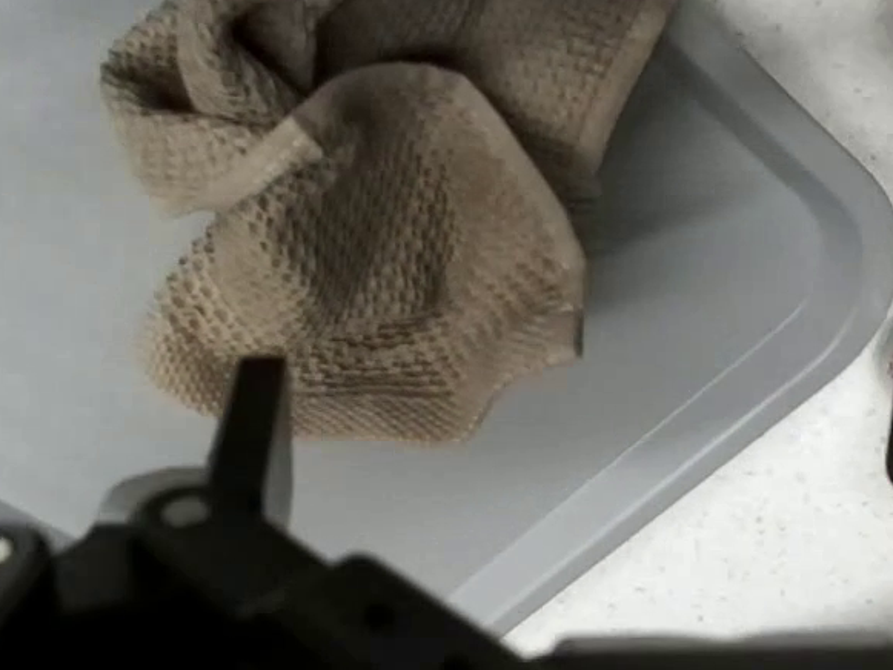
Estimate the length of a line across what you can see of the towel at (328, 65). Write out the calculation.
Real size ≈ 13.3 cm
Edge pixels: (128, 33), (616, 112)
Size in the image = √((616 - 128)² + (112 - 33)²) = 494 px
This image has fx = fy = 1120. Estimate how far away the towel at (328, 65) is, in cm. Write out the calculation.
Distance from the camera = focal length × real size / size in the image = 1120 × 13.3 / 494 = 30.2 cm
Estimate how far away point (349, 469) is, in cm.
40.8
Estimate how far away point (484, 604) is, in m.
0.439
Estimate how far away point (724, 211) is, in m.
0.362
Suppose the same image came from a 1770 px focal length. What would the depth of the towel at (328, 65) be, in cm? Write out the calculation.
Distance from the camera = focal length × real size / size in the image = 1770 × 13.3 / 494 = 47.7 cm
